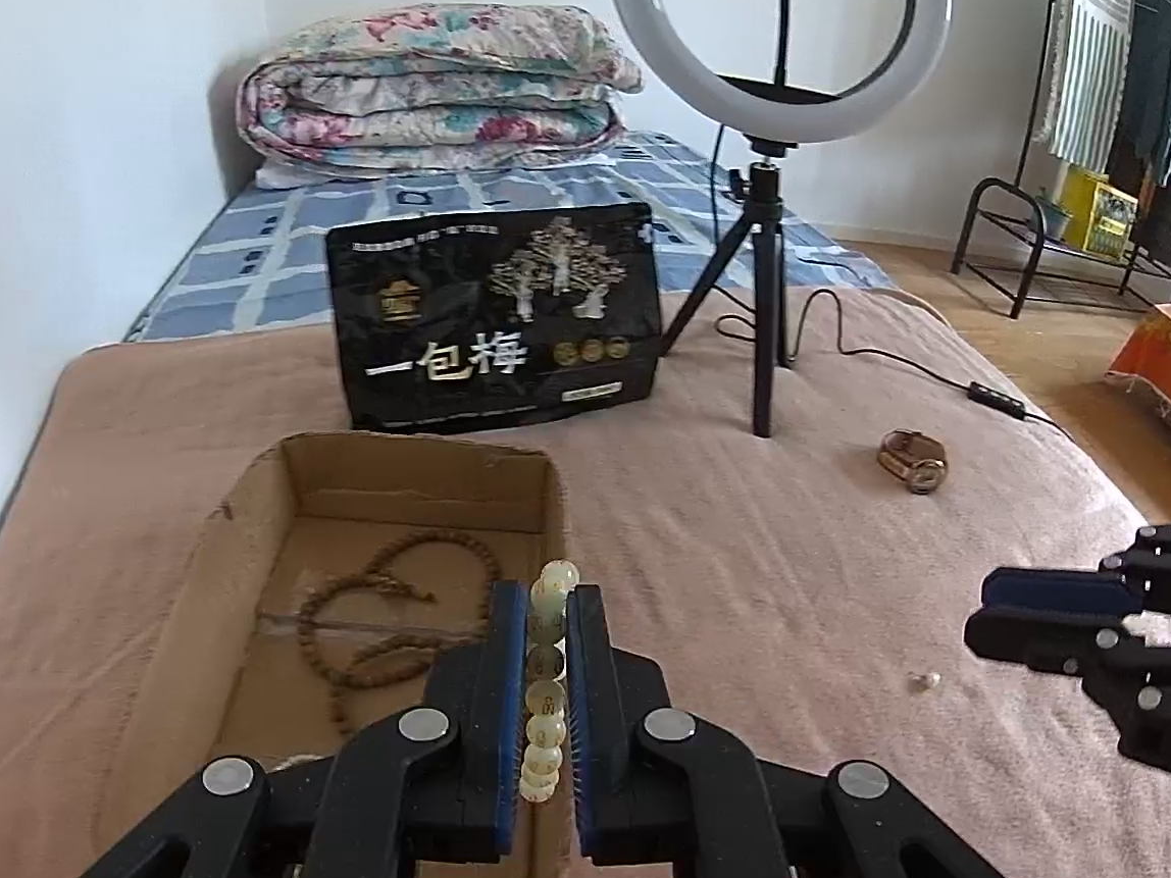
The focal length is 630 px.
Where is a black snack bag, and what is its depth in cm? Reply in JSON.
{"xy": [496, 319], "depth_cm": 43.3}
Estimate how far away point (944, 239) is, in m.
1.927
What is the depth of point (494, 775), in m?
0.071
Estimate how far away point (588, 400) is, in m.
0.471
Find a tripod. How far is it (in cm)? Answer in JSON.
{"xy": [772, 228], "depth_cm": 43.4}
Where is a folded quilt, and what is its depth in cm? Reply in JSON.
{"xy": [426, 85], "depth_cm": 97.6}
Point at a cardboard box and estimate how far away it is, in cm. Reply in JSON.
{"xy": [426, 452], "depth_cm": 34.4}
